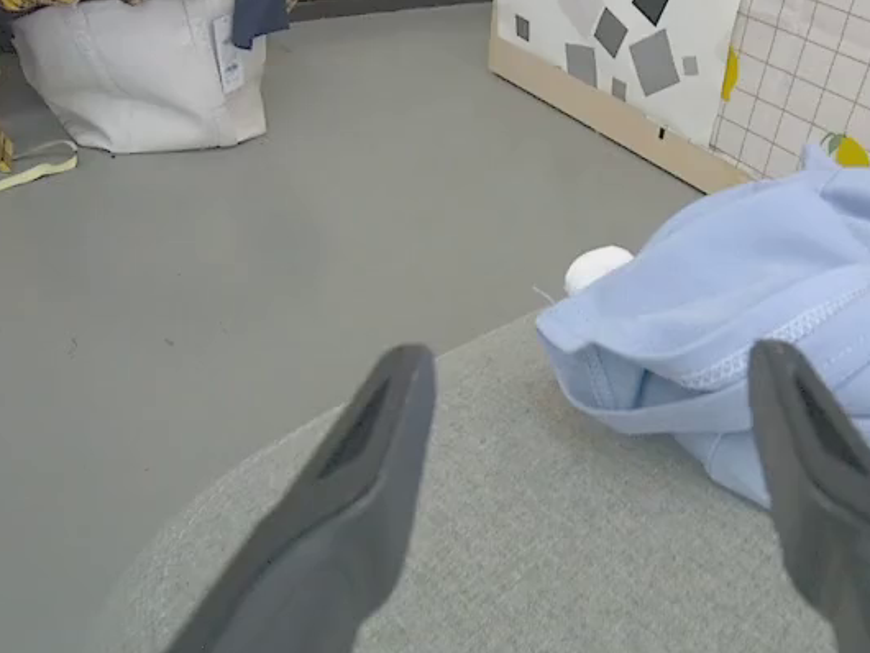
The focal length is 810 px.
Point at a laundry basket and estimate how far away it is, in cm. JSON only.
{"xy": [138, 64], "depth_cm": 112.9}
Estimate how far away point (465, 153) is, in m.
1.373
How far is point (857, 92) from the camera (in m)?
1.071
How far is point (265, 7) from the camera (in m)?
1.178
